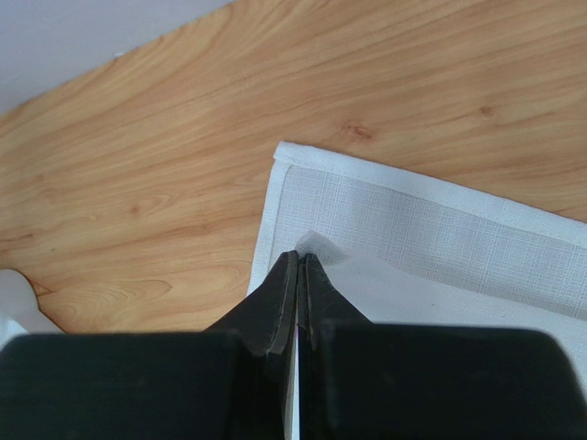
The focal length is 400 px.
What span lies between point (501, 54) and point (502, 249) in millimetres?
85

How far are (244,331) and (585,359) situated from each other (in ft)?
0.520

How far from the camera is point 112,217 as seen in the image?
25.9 centimetres

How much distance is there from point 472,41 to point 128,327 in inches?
10.05

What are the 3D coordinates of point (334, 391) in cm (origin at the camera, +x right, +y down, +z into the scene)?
(0.3, 1.4, 3.3)

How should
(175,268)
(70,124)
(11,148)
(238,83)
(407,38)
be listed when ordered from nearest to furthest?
(407,38) < (238,83) < (175,268) < (70,124) < (11,148)

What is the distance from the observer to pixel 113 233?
260 mm

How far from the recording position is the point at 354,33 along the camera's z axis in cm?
19.1

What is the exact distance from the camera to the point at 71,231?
0.901 ft

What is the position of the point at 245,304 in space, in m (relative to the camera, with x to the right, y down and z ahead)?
(-0.011, 0.020, 0.095)

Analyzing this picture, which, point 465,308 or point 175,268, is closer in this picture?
point 465,308

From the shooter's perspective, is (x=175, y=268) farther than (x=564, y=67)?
Yes

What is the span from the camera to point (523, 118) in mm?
165

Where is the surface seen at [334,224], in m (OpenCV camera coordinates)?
(0.021, 0.002, 0.198)

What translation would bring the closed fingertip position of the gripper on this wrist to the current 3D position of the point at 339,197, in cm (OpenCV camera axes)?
(2.2, -2.8, 4.7)

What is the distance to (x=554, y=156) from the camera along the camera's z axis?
16.2 centimetres

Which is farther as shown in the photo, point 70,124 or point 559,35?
point 70,124

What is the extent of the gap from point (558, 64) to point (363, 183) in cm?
9.4

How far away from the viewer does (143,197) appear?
0.248 meters

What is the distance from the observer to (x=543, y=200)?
0.539 ft

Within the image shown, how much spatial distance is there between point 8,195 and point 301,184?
242 mm

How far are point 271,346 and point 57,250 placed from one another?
10.66 inches

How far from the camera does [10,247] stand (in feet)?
0.990

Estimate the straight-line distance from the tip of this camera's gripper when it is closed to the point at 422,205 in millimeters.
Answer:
71

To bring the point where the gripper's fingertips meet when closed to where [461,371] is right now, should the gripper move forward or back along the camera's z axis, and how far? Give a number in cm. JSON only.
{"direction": "back", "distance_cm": 11.8}

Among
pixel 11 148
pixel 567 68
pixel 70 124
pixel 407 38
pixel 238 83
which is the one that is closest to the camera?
pixel 567 68

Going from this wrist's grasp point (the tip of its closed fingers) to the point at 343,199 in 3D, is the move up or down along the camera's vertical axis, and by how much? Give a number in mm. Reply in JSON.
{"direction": "up", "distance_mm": 27}
